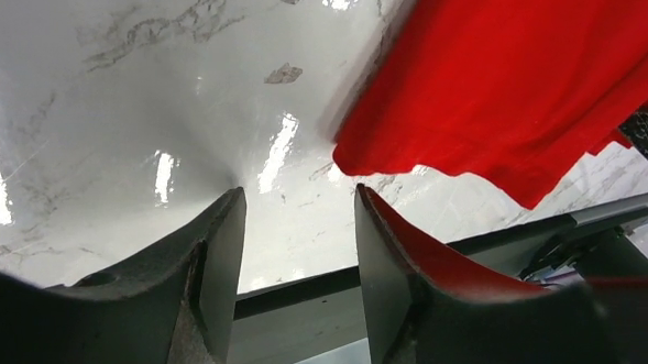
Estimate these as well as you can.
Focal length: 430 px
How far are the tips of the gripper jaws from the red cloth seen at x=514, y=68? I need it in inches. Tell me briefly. About 3.5 inches from the red cloth seen at x=514, y=68.
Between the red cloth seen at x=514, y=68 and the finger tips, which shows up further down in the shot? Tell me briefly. In the shot, the finger tips appear further down.
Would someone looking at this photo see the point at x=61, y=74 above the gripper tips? Yes.
